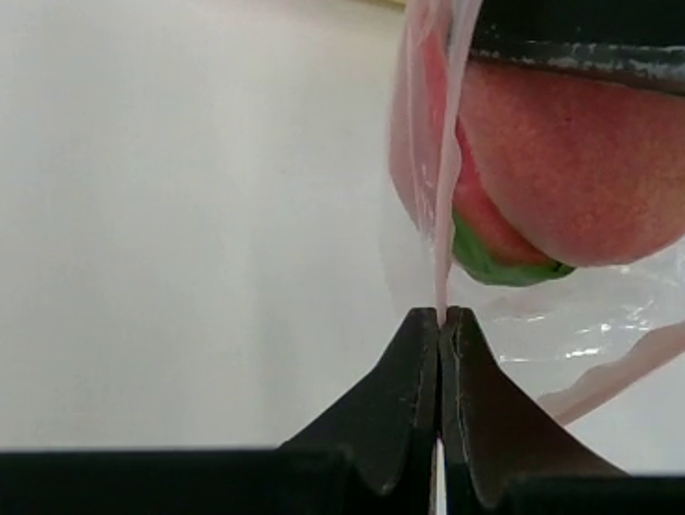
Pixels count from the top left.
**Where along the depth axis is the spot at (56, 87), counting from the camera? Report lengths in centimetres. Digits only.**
33.1

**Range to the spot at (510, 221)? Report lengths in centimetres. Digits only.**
13.6

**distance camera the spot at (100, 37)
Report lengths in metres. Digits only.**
0.353

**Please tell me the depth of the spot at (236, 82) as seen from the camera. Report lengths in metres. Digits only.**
0.368

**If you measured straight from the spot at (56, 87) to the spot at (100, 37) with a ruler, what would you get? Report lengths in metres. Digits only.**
0.039

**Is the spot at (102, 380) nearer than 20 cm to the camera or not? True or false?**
false

